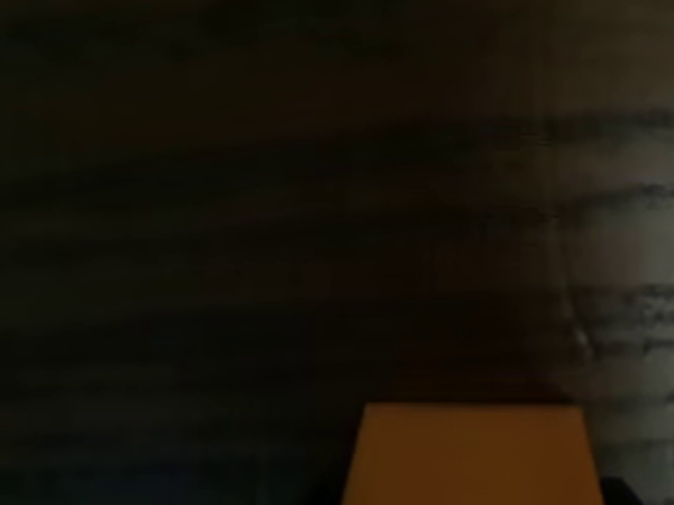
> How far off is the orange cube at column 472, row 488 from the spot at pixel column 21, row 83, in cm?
The direct distance between the spot at pixel column 21, row 83 and the orange cube at column 472, row 488 works out to 6.3 centimeters.
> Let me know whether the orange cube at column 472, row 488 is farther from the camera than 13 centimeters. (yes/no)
No
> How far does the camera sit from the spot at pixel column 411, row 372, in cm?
The depth of the spot at pixel column 411, row 372 is 9.8 centimeters.
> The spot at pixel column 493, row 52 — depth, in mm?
The camera sees the spot at pixel column 493, row 52 at a depth of 85 millimeters.
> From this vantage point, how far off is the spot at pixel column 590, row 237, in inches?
From the lens, the spot at pixel column 590, row 237 is about 3.5 inches away.
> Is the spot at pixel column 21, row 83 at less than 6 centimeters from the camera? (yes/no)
No
